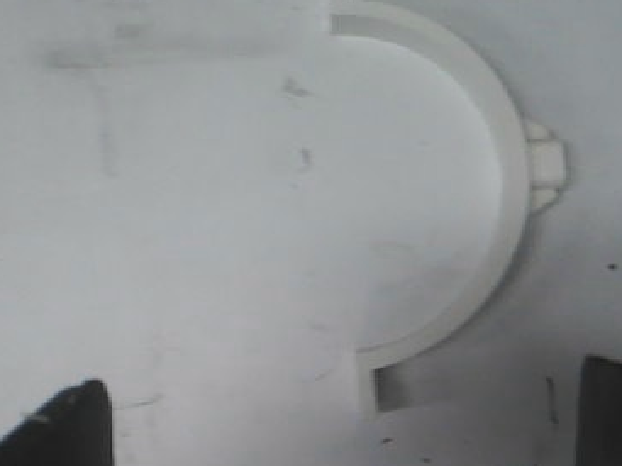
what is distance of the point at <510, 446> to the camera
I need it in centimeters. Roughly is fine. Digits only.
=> 27
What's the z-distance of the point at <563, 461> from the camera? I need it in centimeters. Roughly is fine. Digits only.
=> 27
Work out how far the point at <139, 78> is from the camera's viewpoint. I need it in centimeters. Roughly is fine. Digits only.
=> 29
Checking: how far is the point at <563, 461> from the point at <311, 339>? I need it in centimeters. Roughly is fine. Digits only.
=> 9
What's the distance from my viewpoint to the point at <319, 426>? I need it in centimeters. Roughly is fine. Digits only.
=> 28
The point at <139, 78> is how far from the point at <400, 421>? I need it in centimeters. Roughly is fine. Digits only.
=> 15
